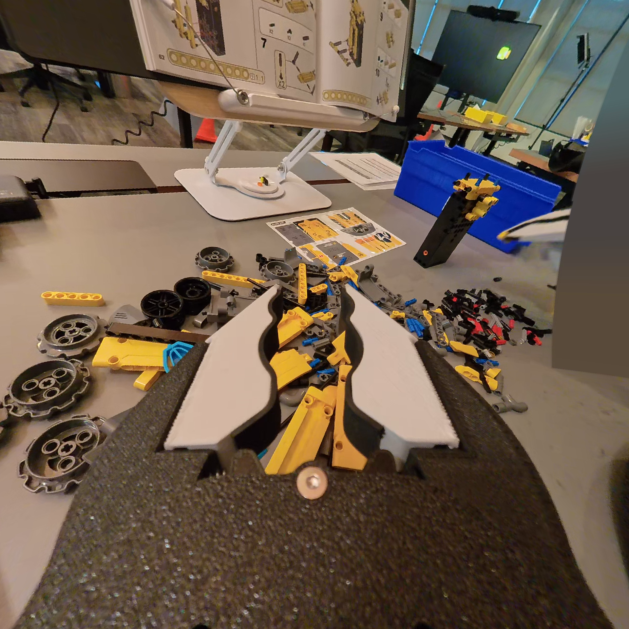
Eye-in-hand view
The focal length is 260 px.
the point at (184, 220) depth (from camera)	13.3 inches.
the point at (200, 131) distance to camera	98.3 inches.
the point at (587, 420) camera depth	10.2 inches.
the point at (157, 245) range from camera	11.5 inches.
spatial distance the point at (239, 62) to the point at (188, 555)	14.0 inches.
